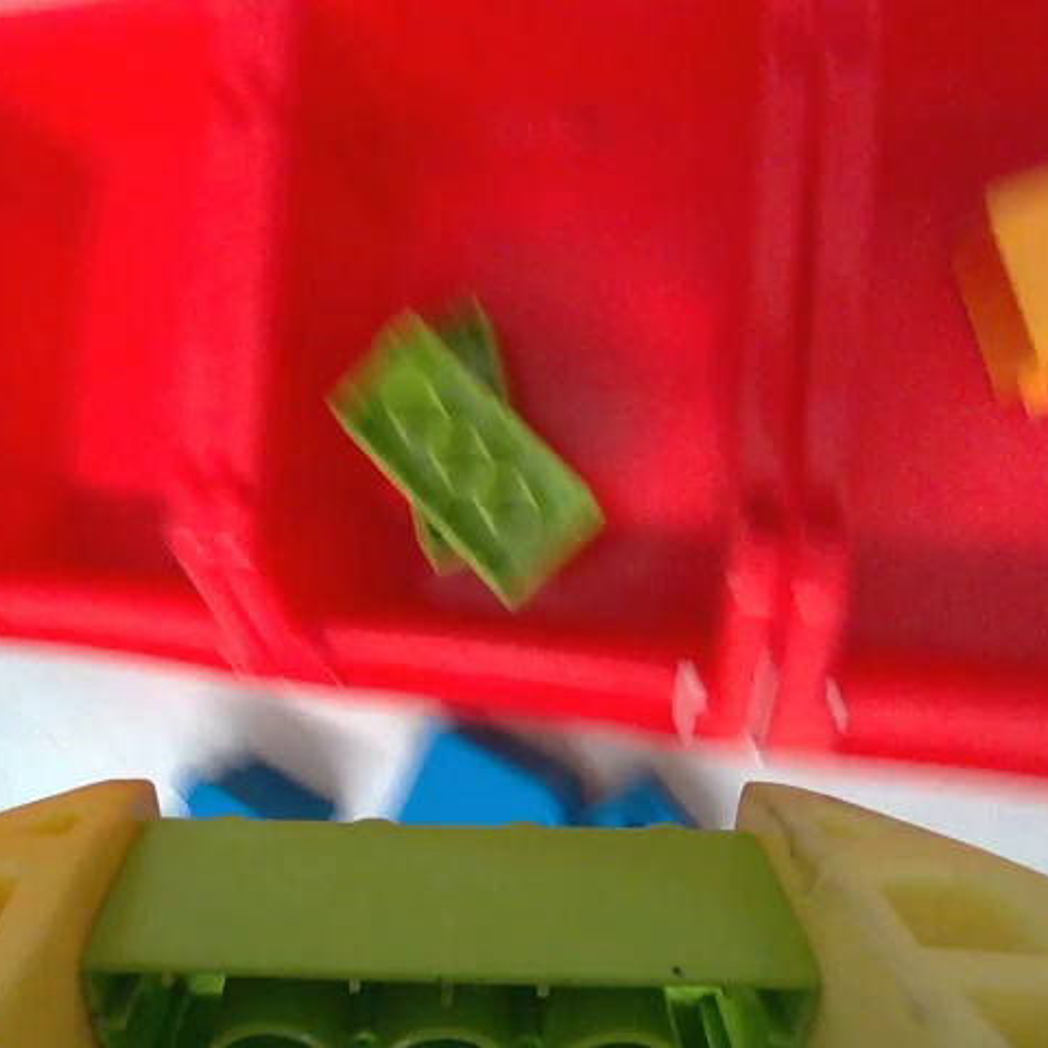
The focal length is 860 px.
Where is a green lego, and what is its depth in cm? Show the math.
Location: (448, 442)
Endpoints: (416, 504), (511, 411)
Size in the image = sqrt((511 - 416)^2 + (504 - 411)^2) = 133 px
Actual size: about 3.2 cm
Distance = focal length * actual size / size in the image = 860 * 3.2 / 133 = 20.7 cm
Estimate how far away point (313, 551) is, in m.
0.221
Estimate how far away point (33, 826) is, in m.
0.073
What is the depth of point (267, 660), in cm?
23.0
